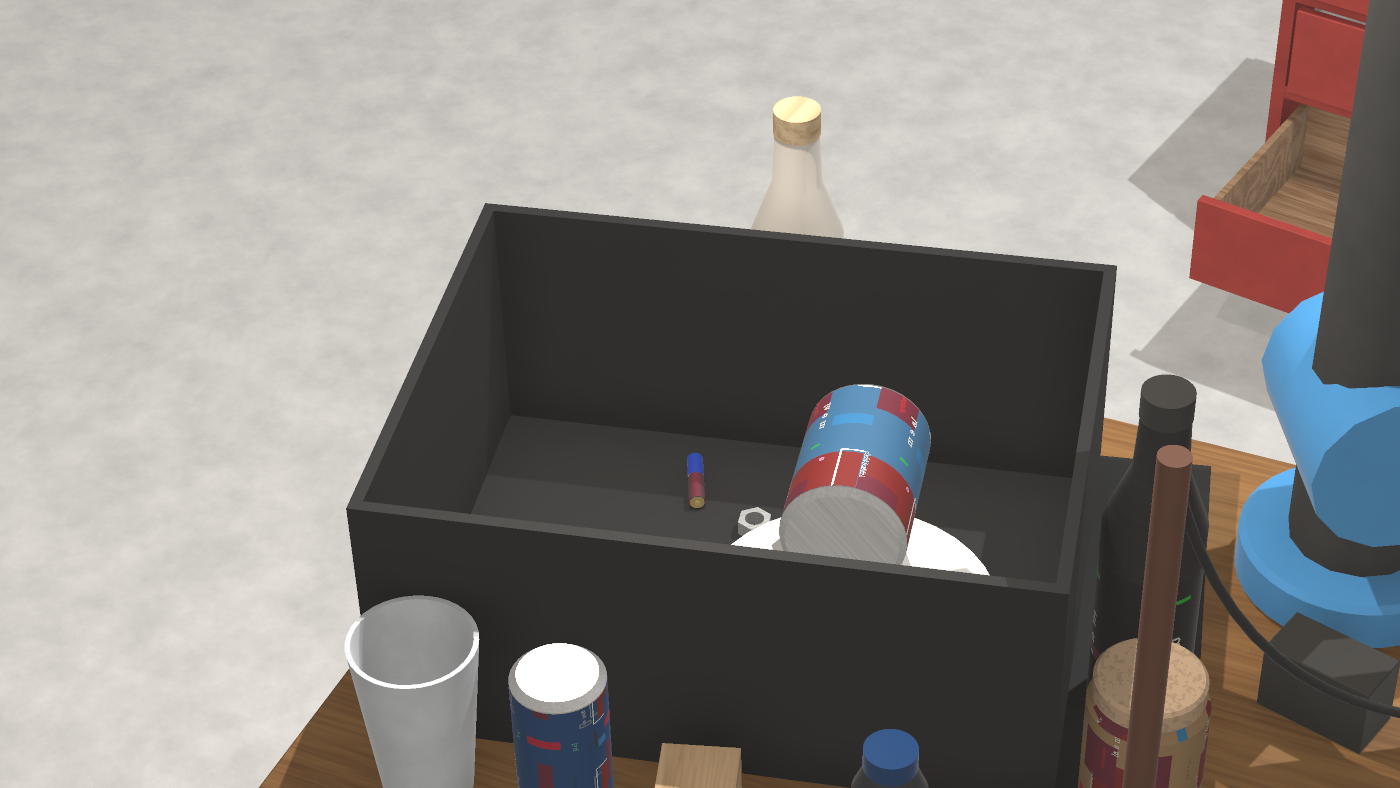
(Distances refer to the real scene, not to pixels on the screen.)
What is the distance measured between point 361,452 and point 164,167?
0.634 metres

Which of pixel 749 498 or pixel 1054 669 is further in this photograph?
pixel 749 498

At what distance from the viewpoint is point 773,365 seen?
1.807 metres

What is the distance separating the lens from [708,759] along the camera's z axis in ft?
5.152

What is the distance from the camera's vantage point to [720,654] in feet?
5.136

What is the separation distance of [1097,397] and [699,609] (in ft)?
0.873

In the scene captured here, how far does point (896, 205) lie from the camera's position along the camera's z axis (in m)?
3.381

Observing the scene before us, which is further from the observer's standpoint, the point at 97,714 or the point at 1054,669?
the point at 97,714

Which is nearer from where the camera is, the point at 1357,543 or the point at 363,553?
the point at 363,553

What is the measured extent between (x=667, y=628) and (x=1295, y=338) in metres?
0.422

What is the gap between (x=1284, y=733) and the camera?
163.8 cm

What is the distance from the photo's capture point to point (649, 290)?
1790 mm

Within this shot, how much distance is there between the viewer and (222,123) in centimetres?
355.6

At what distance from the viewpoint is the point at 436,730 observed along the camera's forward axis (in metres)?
1.551

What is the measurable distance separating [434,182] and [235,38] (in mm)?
452

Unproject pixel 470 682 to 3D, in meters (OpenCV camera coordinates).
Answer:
(-0.127, 0.160, 1.550)

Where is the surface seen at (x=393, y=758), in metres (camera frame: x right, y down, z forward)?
(-0.172, 0.204, 1.569)
